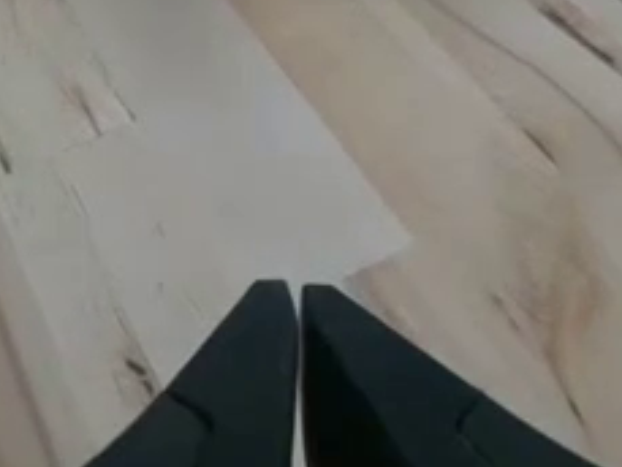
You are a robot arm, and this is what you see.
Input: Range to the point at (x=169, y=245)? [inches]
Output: 8.6 inches
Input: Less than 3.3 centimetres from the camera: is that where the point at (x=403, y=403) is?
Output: No
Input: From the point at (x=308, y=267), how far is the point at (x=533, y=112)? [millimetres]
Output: 78 millimetres
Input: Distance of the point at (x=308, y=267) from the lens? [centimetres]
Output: 21.6 centimetres
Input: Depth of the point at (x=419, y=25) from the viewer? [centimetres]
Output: 26.3 centimetres
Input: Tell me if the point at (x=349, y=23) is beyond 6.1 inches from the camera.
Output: Yes
